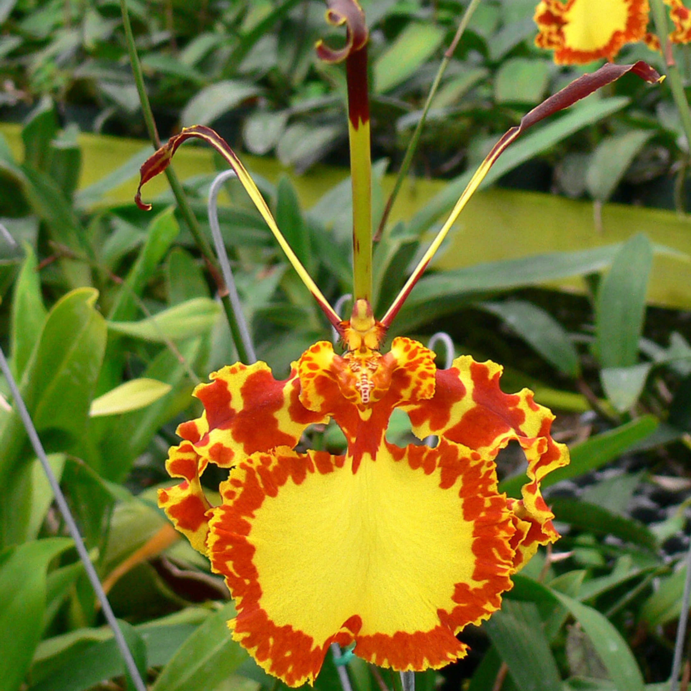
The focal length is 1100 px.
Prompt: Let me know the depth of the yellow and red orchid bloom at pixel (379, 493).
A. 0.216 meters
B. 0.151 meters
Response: A. 0.216 meters

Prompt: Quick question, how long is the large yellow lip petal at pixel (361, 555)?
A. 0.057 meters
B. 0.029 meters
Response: A. 0.057 meters

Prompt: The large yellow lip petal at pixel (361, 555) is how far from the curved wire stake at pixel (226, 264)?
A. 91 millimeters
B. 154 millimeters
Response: A. 91 millimeters

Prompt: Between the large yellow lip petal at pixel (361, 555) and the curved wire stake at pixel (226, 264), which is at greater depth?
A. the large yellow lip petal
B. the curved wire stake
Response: B. the curved wire stake

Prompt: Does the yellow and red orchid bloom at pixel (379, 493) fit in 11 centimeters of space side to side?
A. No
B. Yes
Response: B. Yes

